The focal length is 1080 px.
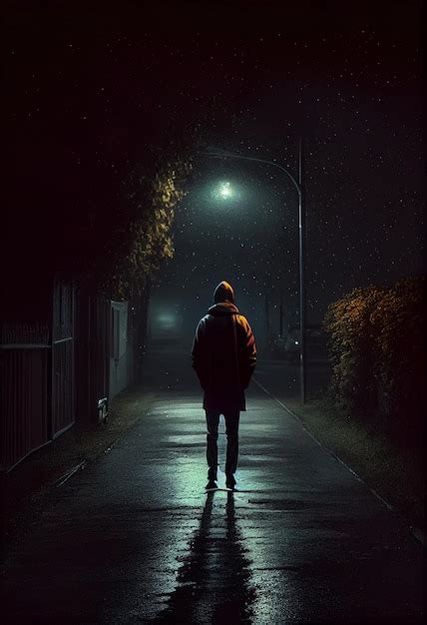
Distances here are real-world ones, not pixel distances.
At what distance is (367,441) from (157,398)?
471 inches

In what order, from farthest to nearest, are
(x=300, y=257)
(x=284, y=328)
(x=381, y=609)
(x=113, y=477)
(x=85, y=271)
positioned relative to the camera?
(x=284, y=328) > (x=300, y=257) > (x=85, y=271) > (x=113, y=477) > (x=381, y=609)

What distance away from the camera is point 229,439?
36.2ft

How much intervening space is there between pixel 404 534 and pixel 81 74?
8.14 meters

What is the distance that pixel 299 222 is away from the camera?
25781 millimetres

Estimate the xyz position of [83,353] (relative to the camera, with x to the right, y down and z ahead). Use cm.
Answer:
(-232, 74, 1934)

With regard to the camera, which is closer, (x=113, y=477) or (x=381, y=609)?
(x=381, y=609)

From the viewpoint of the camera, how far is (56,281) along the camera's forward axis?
16141mm

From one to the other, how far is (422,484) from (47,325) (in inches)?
249

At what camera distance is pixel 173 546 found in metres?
7.95

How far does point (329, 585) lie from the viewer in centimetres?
673

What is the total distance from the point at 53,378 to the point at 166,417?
17.5ft

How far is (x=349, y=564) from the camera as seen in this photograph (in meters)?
7.35

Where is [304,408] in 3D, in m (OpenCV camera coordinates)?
(2.03, 2.14, 24.09)

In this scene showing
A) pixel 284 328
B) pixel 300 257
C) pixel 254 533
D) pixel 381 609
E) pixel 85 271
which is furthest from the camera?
pixel 284 328

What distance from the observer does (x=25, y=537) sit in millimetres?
8445

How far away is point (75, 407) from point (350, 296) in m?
5.48

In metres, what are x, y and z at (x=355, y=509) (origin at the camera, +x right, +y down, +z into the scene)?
(1.27, 1.76, 9.68)

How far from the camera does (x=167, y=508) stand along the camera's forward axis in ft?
32.0

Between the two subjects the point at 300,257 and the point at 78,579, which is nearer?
the point at 78,579

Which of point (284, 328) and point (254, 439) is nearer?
point (254, 439)

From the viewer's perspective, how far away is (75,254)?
15617 millimetres

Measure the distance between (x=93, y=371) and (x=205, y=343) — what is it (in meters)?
8.68
